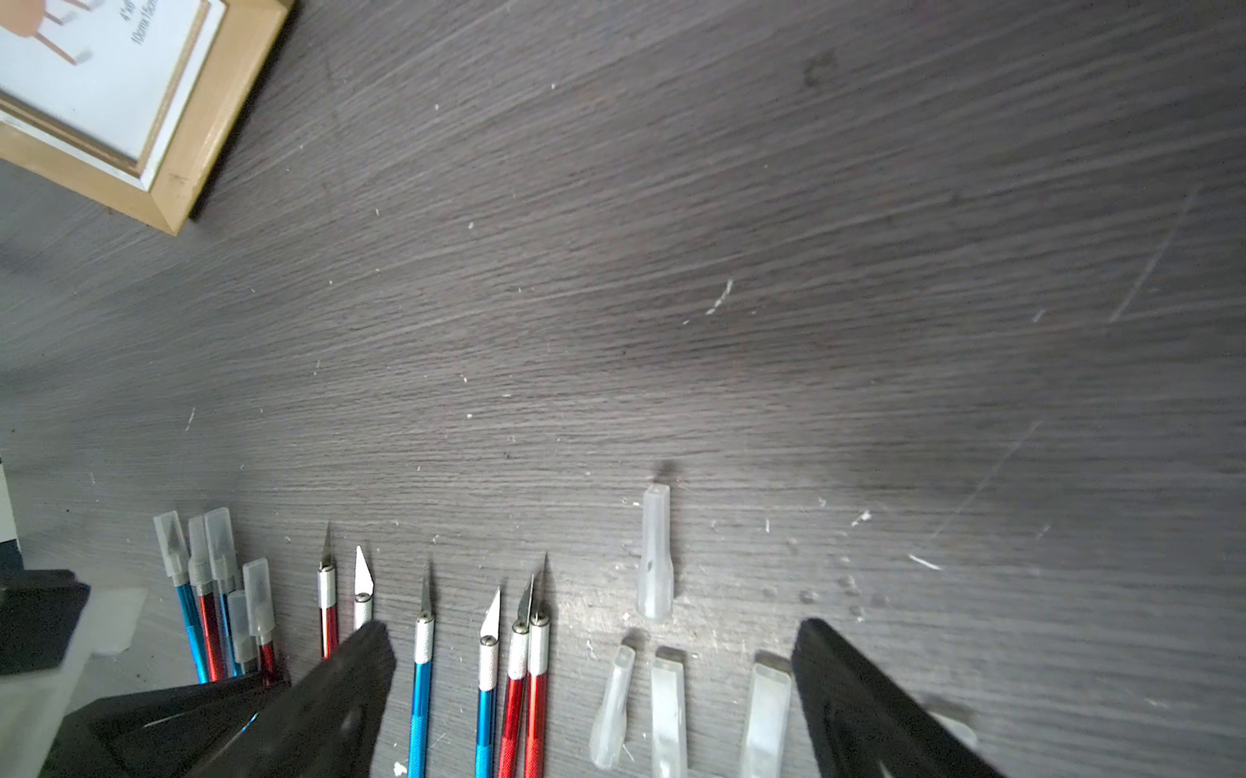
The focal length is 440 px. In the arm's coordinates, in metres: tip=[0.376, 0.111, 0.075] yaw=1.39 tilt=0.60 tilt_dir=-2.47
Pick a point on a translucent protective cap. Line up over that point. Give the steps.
Translucent protective cap: at (655, 585)
Where the gripper would land: (688, 535)
Gap right in the image ≈ -0.009 m
Gap up in the image ≈ -0.014 m
Image right, in the arm's axes = (cos(yaw), sin(yaw)) = (cos(1.39), sin(1.39)) = (0.180, 0.984)
Image up, in the arm's axes = (-sin(yaw), cos(yaw)) = (-0.984, 0.180)
Move = gap right × image right + gap up × image up = -0.009 × (0.180, 0.984) + (-0.014) × (-0.984, 0.180) = (0.012, -0.011) m
New position = tip + move = (0.376, 0.111) + (0.012, -0.011) = (0.388, 0.100) m
Length of the move = √(0.012² + (-0.011)²) = 0.016 m
Lined up to begin with (within 0.02 m)? 0.016 < 0.02, so yes
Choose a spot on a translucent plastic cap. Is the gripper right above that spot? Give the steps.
Translucent plastic cap: at (257, 587)
Where the gripper would land: (688, 535)
Gap right in the image ≈ -0.266 m
Gap up in the image ≈ -0.076 m
Image right, in the arm's axes = (cos(yaw), sin(yaw)) = (cos(1.39), sin(1.39)) = (0.180, 0.984)
Image up, in the arm's axes = (-sin(yaw), cos(yaw)) = (-0.984, 0.180)
Move = gap right × image right + gap up × image up = -0.266 × (0.180, 0.984) + (-0.076) × (-0.984, 0.180) = (0.027, -0.275) m
New position = tip + move = (0.376, 0.111) + (0.027, -0.275) = (0.403, -0.164) m
Length of the move = √(0.027² + (-0.275)²) = 0.276 m
Lined up (within 0.02 m)? 0.276 ≥ 0.02, so no
